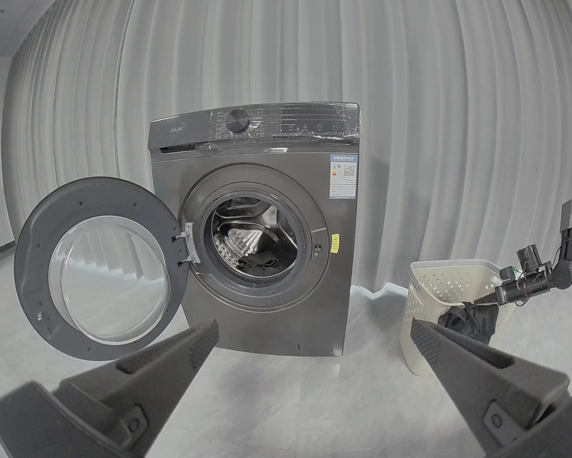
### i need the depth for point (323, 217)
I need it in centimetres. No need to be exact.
53 cm

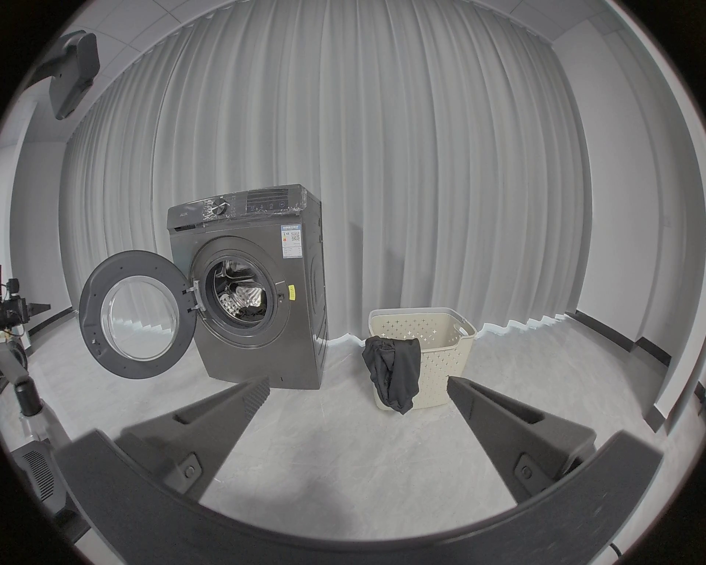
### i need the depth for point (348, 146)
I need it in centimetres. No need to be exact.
91 cm

